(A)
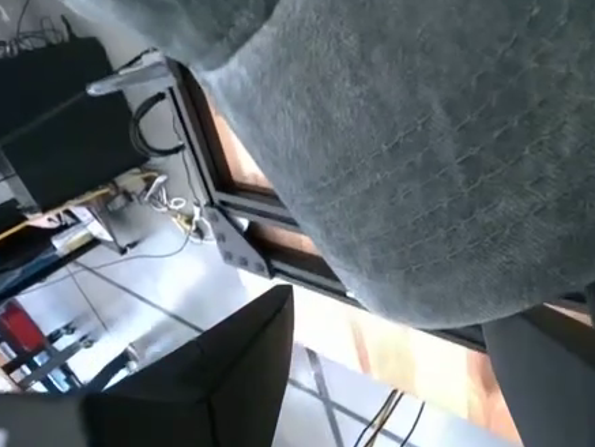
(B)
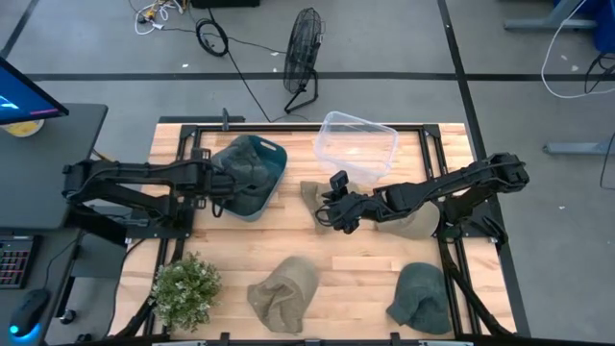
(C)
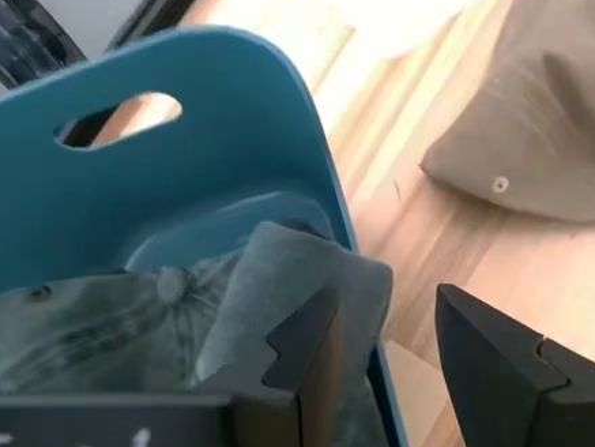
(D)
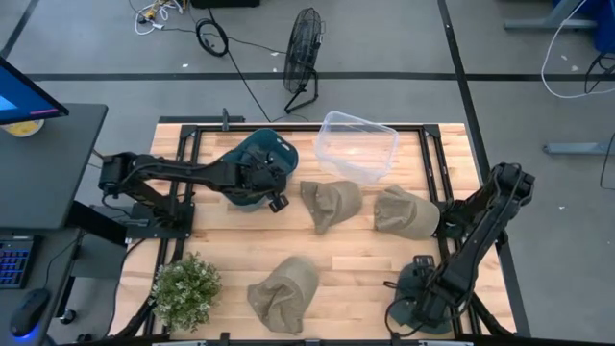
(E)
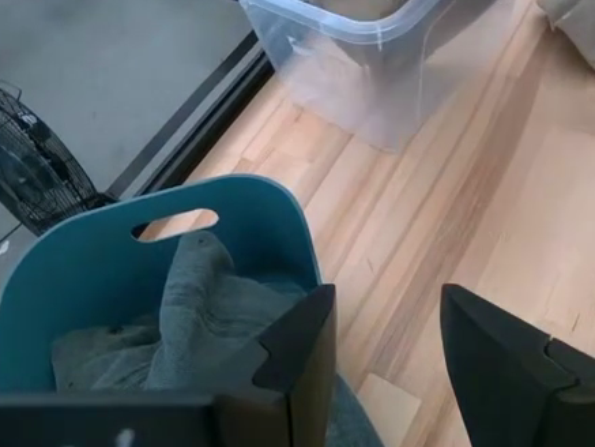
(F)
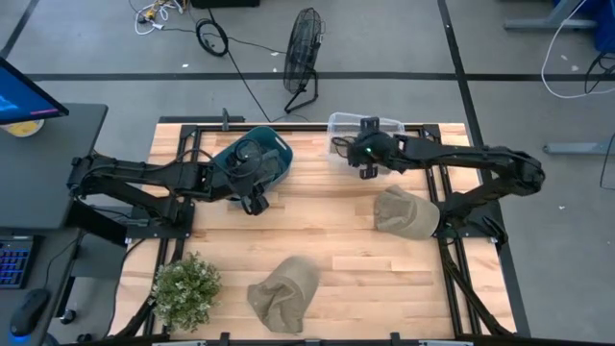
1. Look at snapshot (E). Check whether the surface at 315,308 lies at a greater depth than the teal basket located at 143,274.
no
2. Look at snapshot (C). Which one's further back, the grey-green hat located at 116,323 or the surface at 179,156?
the surface at 179,156
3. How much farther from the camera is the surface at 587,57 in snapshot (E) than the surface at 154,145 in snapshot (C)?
15 centimeters
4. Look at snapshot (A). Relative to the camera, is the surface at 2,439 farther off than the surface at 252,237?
no
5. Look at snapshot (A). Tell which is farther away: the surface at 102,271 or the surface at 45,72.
the surface at 102,271
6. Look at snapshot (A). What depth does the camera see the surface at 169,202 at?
229 centimeters
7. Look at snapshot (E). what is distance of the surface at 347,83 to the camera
35 centimeters
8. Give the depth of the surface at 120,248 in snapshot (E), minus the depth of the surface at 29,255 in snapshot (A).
-221 centimeters
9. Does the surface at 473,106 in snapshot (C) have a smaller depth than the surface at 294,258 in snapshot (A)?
yes
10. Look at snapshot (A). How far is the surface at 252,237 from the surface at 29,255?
256 centimeters
